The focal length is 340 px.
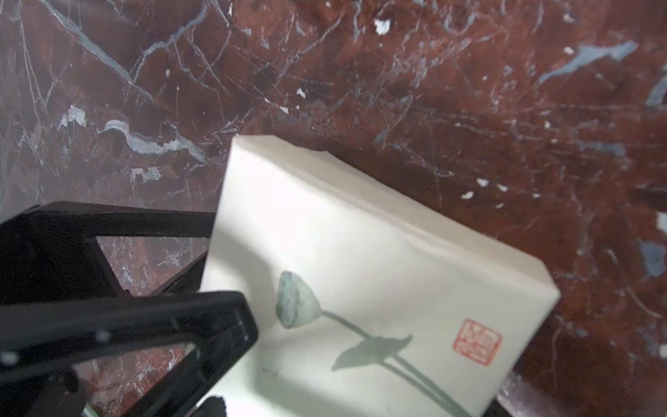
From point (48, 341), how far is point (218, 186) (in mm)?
119

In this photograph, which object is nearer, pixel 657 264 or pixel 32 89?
pixel 657 264

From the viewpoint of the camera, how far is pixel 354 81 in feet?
0.440

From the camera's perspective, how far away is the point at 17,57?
33.7 cm

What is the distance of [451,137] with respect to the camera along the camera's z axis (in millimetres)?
114

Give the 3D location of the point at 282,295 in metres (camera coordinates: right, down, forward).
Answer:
(-0.015, 0.023, 0.098)

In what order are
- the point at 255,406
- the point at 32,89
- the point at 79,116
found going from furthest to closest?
1. the point at 32,89
2. the point at 79,116
3. the point at 255,406

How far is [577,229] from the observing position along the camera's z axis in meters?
0.096

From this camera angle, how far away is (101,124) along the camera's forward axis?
0.254 metres

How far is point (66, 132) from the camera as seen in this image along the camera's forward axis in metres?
0.288

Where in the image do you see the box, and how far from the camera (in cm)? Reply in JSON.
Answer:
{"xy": [361, 290], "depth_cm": 8.7}

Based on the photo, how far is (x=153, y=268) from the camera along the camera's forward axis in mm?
228

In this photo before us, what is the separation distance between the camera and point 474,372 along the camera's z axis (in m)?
0.080

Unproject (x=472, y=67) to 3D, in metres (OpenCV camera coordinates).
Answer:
(0.045, -0.042, 0.109)

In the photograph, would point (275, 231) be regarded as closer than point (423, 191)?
Yes

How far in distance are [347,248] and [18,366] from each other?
72 millimetres

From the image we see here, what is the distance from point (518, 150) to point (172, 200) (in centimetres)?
18.8
